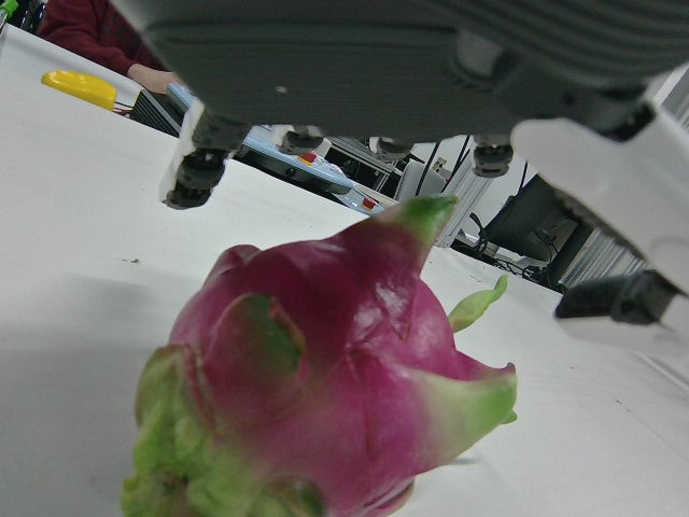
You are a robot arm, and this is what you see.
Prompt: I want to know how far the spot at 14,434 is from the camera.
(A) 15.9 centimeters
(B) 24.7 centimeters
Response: A

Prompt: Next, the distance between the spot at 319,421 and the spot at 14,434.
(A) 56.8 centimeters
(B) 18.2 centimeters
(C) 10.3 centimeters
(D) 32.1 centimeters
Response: C

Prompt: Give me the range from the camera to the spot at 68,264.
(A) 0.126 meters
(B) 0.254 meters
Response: B

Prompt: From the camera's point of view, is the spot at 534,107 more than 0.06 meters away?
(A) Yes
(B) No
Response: A

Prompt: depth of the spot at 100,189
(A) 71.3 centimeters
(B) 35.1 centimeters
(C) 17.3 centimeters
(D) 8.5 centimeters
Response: B

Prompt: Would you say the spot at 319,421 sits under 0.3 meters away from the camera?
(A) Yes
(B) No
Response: A

